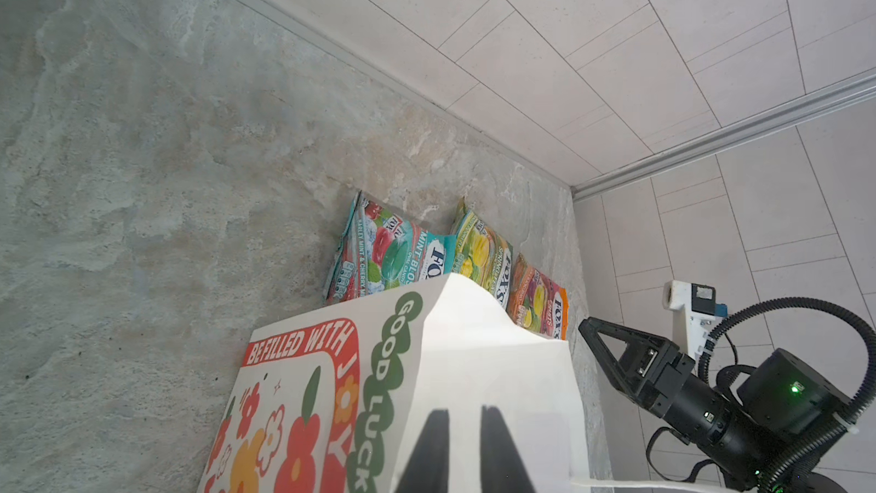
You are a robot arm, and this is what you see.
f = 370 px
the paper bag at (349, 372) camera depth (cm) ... 19.1
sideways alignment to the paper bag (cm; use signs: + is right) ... -5.9
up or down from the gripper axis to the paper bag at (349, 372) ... down
